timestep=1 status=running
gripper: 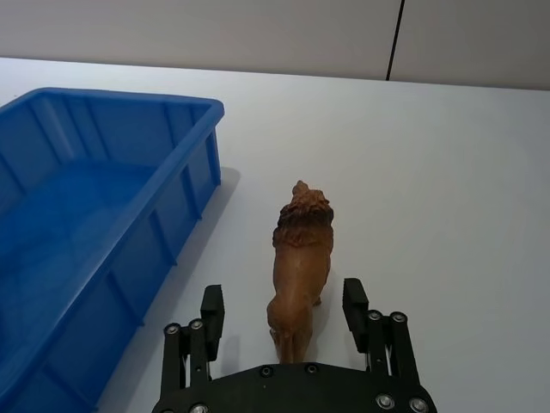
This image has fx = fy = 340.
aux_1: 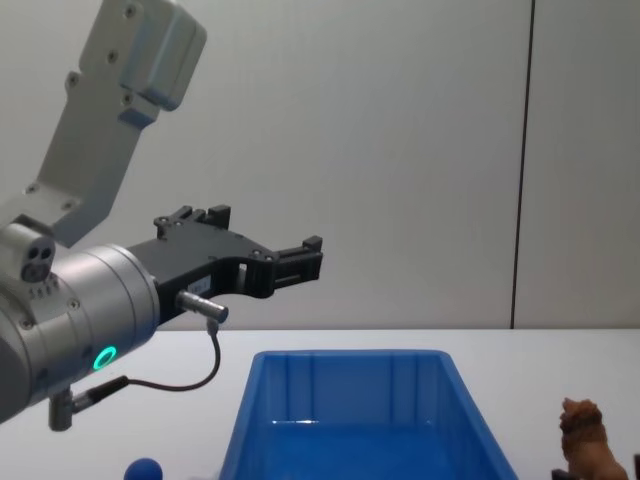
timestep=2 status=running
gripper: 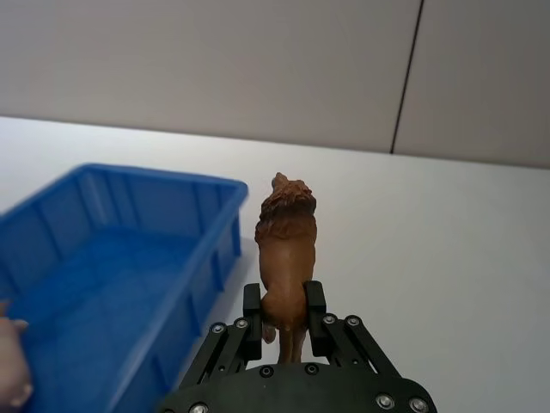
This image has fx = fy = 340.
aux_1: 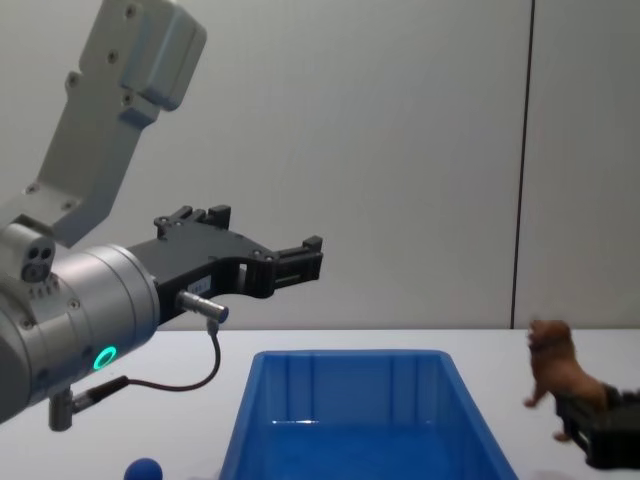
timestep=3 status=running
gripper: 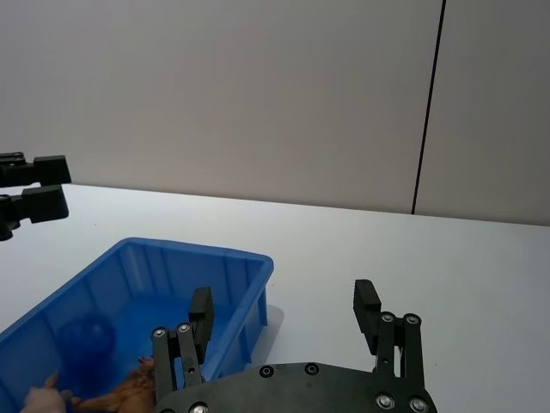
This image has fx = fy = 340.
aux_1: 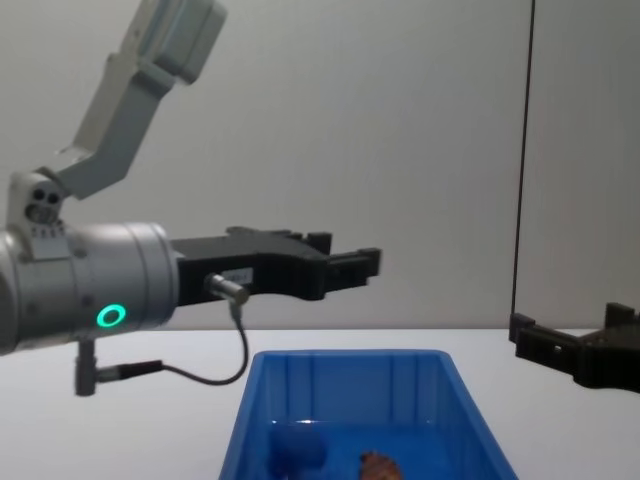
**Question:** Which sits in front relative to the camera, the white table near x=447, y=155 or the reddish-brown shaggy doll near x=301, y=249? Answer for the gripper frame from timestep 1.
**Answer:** the reddish-brown shaggy doll

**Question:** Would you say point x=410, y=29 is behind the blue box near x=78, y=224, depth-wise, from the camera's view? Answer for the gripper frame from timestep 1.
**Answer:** yes

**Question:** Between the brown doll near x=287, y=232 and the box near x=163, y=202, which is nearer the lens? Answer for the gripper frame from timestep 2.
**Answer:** the brown doll

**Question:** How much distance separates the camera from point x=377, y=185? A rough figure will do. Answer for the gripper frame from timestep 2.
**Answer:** 45 centimeters

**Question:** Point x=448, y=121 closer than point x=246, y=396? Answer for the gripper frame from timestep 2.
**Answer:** no

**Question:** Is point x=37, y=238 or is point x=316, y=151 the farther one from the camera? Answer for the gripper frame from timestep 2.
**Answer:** point x=316, y=151

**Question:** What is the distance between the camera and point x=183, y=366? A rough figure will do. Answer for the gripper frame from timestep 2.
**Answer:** 23 centimeters

